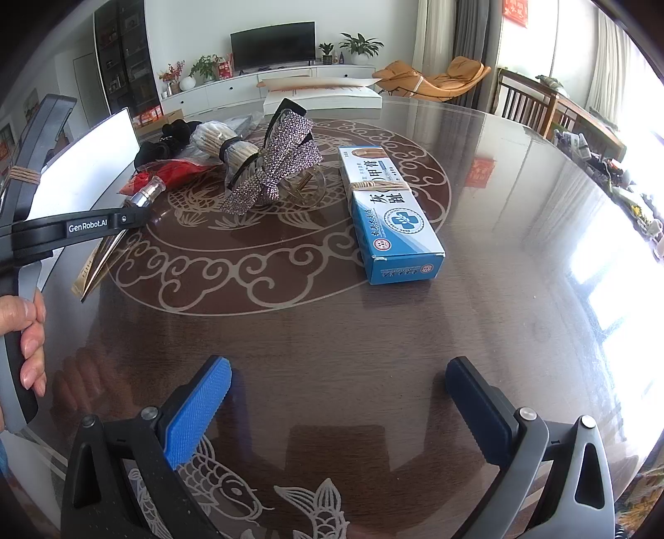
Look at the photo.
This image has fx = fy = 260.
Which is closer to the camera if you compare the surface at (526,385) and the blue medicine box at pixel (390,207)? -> The surface at (526,385)
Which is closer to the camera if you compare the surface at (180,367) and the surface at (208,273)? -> The surface at (180,367)
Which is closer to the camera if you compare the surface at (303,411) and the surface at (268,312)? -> The surface at (303,411)
